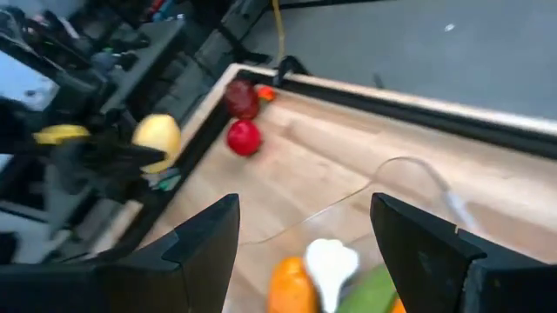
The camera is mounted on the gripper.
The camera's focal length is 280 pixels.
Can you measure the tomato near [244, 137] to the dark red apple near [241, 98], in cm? 10.7 centimetres
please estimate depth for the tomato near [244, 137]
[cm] 53.6 centimetres
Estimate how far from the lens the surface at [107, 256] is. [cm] 61.9 centimetres
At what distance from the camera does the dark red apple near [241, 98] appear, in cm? 59.7 centimetres
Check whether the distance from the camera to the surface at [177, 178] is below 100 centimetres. yes
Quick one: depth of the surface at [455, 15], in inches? 60.8 inches
